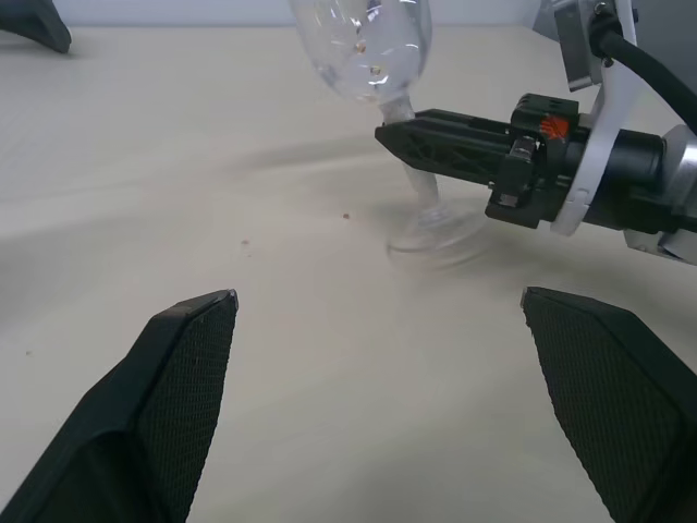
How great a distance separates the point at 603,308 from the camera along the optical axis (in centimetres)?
7.8

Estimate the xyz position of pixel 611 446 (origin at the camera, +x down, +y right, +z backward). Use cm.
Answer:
(3.0, 4.4, -7.0)

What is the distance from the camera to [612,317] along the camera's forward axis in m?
0.07

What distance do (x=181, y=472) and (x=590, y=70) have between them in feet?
0.73

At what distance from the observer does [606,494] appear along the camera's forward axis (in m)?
0.07

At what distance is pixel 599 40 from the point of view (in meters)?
0.18

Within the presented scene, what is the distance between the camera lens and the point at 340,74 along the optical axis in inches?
8.66

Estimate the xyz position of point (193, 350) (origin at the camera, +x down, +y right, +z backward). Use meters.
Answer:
(0.015, -0.027, -0.076)

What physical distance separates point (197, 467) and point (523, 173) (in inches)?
7.38

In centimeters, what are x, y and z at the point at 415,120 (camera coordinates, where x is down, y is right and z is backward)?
(-7.8, 3.7, -23.5)

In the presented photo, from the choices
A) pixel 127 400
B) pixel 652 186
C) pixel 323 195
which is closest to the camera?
pixel 127 400

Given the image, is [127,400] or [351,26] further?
[351,26]

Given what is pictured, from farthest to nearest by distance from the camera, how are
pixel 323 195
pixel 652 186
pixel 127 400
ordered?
pixel 323 195, pixel 652 186, pixel 127 400

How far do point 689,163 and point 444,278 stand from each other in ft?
0.44

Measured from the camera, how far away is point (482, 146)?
0.713ft

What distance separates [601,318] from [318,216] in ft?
0.79

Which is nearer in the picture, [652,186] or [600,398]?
[600,398]

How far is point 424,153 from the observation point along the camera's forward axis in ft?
0.78

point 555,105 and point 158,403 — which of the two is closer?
point 158,403

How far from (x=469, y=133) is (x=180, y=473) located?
207 millimetres

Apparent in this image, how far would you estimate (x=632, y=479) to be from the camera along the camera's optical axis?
0.217 feet

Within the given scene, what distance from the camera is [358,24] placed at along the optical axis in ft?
0.67
